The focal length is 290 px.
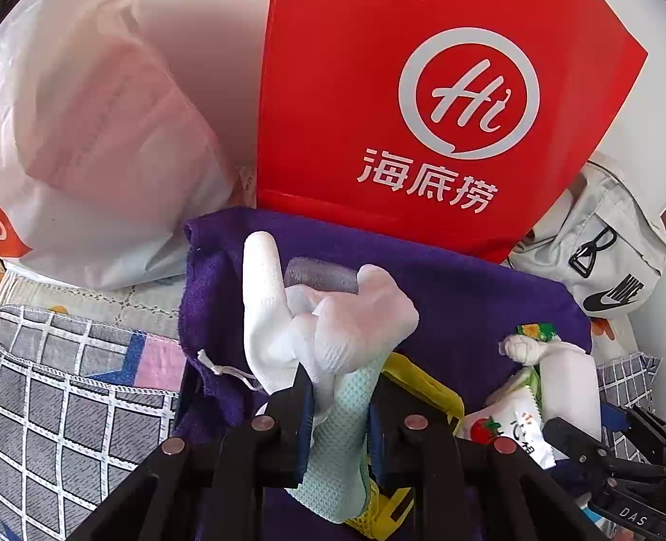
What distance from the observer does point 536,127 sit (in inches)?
5.19

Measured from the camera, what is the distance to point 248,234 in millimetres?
191

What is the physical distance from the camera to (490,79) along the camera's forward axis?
115 millimetres

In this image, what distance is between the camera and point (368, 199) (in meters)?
0.194

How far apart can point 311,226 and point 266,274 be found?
9.5 cm

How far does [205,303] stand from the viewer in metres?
0.154

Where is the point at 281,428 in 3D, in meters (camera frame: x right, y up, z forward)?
(-0.015, -0.044, 0.073)

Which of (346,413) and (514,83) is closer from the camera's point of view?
(346,413)

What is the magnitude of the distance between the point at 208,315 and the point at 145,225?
6.5 cm

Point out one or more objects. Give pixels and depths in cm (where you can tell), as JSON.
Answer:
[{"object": "white plastic bag", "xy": [79, 128]}, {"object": "red paper bag", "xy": [414, 80], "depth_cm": 12.4}, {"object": "purple towel", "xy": [462, 295], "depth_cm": 23.3}]

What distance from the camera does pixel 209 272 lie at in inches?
6.52

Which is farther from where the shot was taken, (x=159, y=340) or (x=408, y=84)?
(x=159, y=340)

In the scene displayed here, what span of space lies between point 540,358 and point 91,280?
33.1cm

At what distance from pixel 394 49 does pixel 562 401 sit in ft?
0.788

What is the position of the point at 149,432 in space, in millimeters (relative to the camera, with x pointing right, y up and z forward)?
(-111, -95, 131)

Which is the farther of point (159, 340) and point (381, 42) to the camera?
point (159, 340)

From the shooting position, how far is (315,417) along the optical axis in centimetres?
9.4

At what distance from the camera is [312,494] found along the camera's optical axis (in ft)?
0.264
